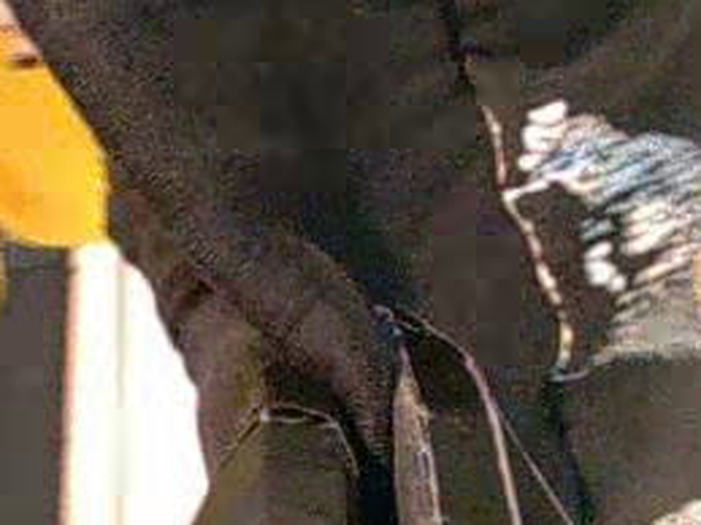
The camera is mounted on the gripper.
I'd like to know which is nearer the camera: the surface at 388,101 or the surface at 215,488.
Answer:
the surface at 215,488
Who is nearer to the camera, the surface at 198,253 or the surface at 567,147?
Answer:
the surface at 198,253
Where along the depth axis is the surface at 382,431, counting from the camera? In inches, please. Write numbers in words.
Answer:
four inches
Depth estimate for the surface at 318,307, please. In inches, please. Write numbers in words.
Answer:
four inches
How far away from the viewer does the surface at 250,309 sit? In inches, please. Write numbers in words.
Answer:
four inches
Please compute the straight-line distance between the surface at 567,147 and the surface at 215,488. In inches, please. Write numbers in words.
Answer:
three inches
